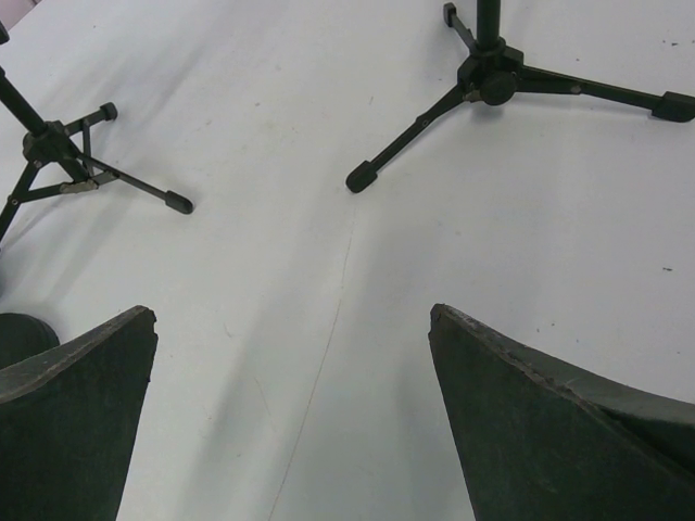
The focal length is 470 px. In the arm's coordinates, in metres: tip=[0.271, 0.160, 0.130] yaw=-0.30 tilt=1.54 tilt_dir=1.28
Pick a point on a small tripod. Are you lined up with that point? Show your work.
Small tripod: at (495, 76)
Going straight down, the gripper lands at: (363, 430)
Gap right in the picture ≈ 0.115 m
Gap up in the picture ≈ 0.203 m
Picture right, in the arm's axes = (cos(yaw), sin(yaw)) = (cos(-0.30), sin(-0.30)) = (0.955, -0.296)
Picture up, in the arm's axes = (-sin(yaw), cos(yaw)) = (0.296, 0.955)
Move = gap right × picture right + gap up × picture up = 0.115 × (0.955, -0.296) + 0.203 × (0.296, 0.955) = (0.170, 0.160) m
Target = tip + move = (0.271, 0.160) + (0.170, 0.160) = (0.441, 0.320) m
Distance to move = √(0.170² + 0.160²) = 0.233 m
Lined up (within 0.02 m)? 0.233 ≥ 0.02, so no
